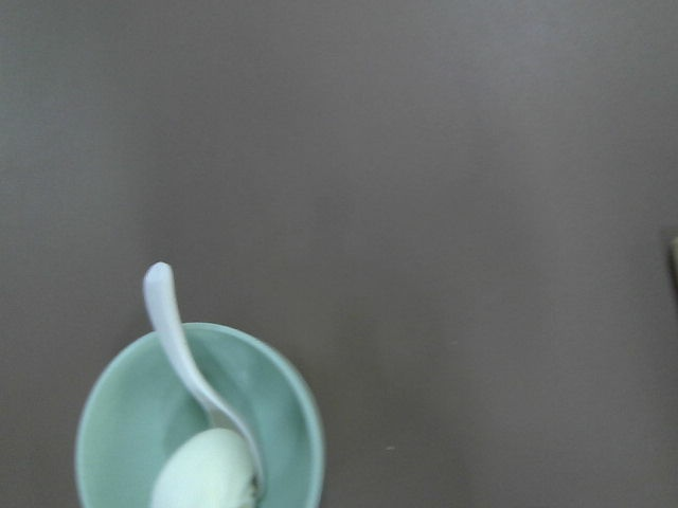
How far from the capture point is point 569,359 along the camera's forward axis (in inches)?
10.30

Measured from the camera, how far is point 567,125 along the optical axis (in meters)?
0.28

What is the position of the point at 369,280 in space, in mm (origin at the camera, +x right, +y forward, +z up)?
(17, 289, -17)

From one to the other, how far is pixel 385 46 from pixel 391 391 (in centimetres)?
20.9

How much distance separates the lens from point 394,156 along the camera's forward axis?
29.4 centimetres

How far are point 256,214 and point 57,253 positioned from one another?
5.81 inches

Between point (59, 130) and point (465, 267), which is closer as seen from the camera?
point (465, 267)

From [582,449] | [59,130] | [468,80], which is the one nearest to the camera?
[582,449]

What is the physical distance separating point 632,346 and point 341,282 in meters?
0.16

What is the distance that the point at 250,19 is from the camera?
32.6cm

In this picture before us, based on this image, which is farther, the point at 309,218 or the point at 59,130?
the point at 59,130

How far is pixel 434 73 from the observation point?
0.29m

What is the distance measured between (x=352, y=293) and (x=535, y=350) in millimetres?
106

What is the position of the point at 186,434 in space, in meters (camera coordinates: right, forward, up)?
(-0.091, 0.292, -0.109)

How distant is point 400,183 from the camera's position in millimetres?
292

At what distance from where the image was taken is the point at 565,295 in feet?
0.87

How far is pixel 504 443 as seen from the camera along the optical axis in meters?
0.26

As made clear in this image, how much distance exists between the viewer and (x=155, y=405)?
0.939 feet

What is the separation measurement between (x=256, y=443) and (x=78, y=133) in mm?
246

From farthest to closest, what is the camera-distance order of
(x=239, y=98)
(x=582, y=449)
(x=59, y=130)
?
1. (x=59, y=130)
2. (x=239, y=98)
3. (x=582, y=449)

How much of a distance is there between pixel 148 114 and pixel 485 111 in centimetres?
22.1

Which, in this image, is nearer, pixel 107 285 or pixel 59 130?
pixel 107 285

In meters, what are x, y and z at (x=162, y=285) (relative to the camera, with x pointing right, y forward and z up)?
(-0.091, 0.252, -0.017)
